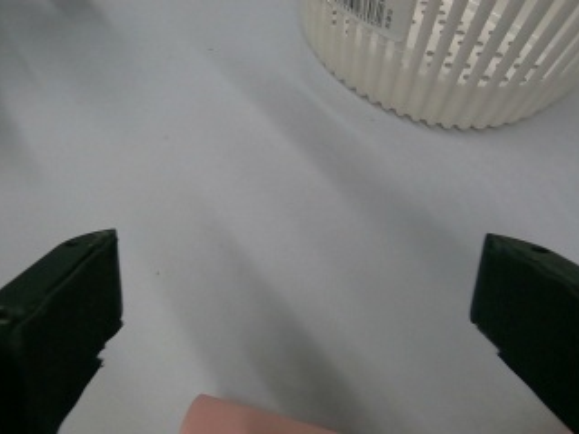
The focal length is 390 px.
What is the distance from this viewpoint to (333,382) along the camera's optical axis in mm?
144

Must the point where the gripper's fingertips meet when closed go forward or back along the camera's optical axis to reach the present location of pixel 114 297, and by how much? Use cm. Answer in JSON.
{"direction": "back", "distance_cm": 2.8}

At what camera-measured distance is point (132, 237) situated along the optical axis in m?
0.172

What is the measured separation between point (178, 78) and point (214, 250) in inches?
4.22

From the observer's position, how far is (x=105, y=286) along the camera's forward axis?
0.262 feet

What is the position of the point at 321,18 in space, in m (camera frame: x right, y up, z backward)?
(0.014, 0.092, -0.183)

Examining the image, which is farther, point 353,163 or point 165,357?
point 353,163

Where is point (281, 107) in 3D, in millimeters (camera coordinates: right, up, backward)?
(-5, 56, -202)

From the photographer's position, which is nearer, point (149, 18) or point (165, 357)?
point (165, 357)

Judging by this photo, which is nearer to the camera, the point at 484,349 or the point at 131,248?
the point at 484,349

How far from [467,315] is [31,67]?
266 mm

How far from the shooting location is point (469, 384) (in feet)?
0.470

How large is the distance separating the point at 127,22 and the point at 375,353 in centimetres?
23.6

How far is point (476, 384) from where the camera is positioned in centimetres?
14.3

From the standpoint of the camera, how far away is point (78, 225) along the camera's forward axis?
0.175 metres

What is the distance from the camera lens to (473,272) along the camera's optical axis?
0.529ft

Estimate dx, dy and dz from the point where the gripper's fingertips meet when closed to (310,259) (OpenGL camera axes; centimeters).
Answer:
(0.9, -1.1, -5.2)

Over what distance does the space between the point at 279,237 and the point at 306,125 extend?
6.2cm

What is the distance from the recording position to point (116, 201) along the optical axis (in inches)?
7.10

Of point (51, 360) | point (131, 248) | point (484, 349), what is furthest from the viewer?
point (131, 248)

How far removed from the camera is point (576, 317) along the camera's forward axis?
6.9cm

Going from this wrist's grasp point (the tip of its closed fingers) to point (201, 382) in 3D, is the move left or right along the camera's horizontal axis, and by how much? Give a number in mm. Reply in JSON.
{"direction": "left", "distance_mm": 32}

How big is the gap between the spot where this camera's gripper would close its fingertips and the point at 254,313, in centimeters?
5.5

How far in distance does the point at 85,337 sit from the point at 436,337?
0.406ft

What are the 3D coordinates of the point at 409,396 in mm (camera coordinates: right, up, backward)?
(42, -63, -142)

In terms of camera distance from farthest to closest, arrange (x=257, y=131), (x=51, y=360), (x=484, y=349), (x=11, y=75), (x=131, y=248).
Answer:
(x=11, y=75)
(x=257, y=131)
(x=131, y=248)
(x=484, y=349)
(x=51, y=360)
